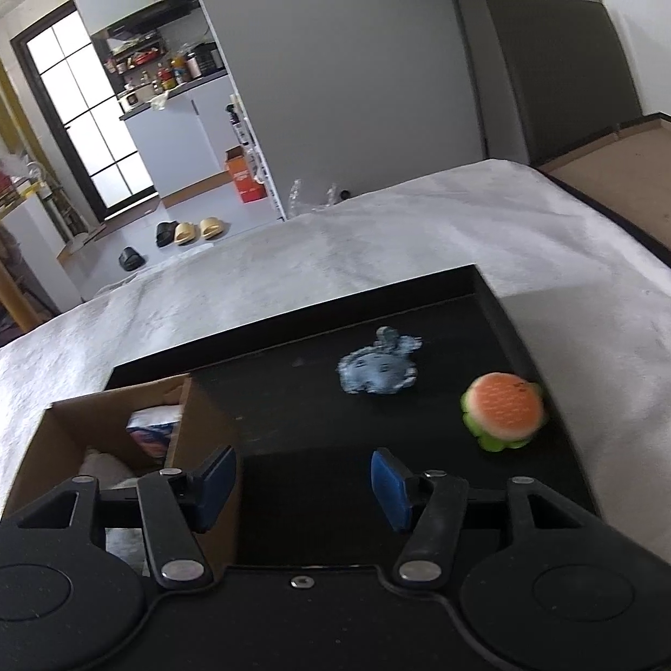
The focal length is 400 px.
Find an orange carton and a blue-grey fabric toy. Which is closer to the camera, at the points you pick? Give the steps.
Orange carton: at (243, 172), depth ~ 189.5 cm
Blue-grey fabric toy: at (377, 368), depth ~ 30.7 cm
Compare the depths: 30.7 < 189.5
Closer to the camera: blue-grey fabric toy
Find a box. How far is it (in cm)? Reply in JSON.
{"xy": [205, 412], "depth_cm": 25.4}
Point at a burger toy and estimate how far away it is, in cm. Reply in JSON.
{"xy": [502, 412], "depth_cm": 23.4}
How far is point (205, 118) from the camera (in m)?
2.11
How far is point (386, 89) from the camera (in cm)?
120.6
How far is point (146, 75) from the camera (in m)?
2.11
